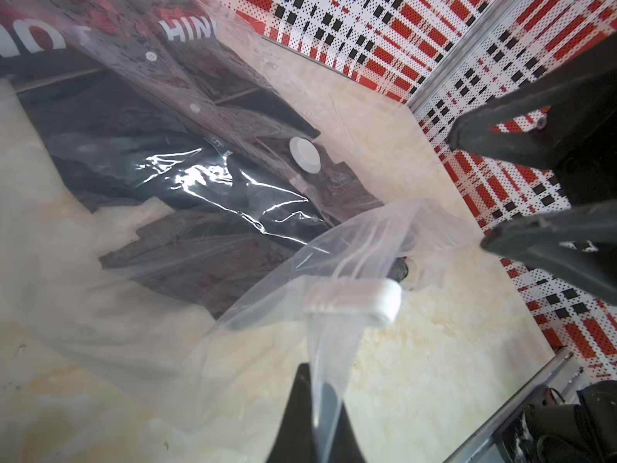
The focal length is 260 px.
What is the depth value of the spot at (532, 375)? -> 44.6cm
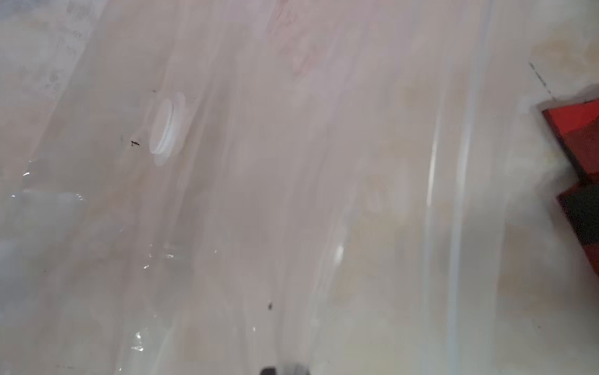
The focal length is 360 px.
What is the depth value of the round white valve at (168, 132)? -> 29.1cm
